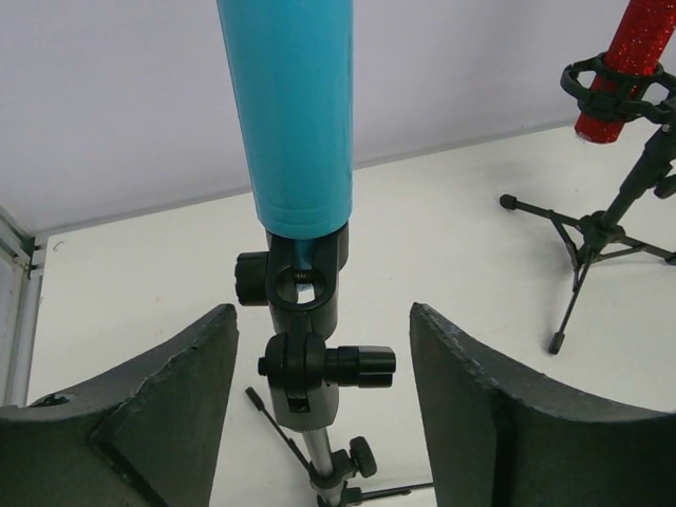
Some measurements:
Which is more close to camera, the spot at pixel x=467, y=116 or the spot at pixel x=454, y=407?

spot at pixel x=454, y=407

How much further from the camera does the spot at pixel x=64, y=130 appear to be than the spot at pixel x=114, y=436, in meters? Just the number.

0.410

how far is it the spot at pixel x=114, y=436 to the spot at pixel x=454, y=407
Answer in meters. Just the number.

0.067

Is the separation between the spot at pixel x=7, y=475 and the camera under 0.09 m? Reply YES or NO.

YES.

